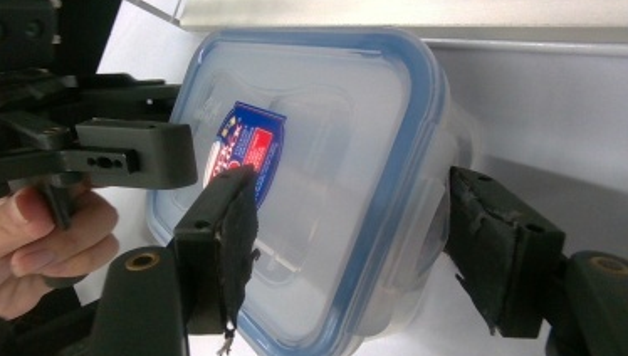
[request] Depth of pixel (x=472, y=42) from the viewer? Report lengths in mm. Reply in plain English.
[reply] Measured from the camera, pixel (x=472, y=42) is 124 mm away.
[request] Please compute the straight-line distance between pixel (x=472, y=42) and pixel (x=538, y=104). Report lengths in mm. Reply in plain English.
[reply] The distance separating pixel (x=472, y=42) and pixel (x=538, y=104) is roughly 31 mm.
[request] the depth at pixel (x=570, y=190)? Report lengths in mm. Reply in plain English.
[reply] The depth of pixel (x=570, y=190) is 100 mm.
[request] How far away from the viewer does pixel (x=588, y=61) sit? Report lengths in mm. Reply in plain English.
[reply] Pixel (x=588, y=61) is at a depth of 103 mm.
